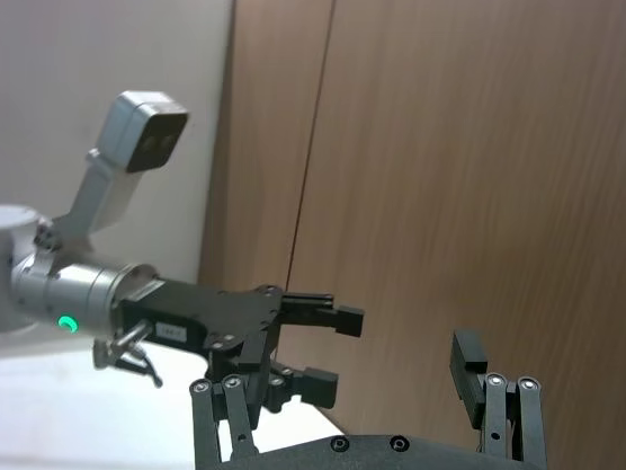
depth of the spot at (46,81)
=> 751 mm
Going by depth from the camera, is the spot at (616,380) the nearer one relative to the spot at (5,459)? Return a boolean.
=> true
Q: distance between the spot at (223,373) and the spot at (616,380)?
=> 314 mm
What depth would a depth sensor at the camera report for the spot at (18,347)?
=> 672 mm
